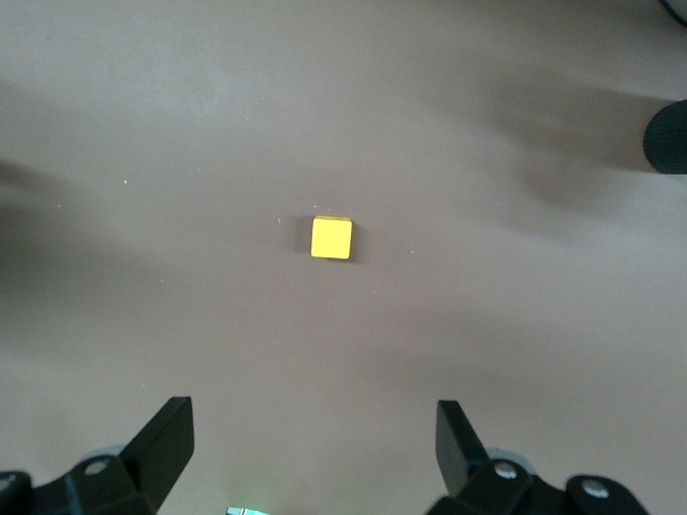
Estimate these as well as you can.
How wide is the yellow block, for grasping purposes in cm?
roughly 5.1 centimetres
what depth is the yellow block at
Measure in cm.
Estimated at 53.7 centimetres.
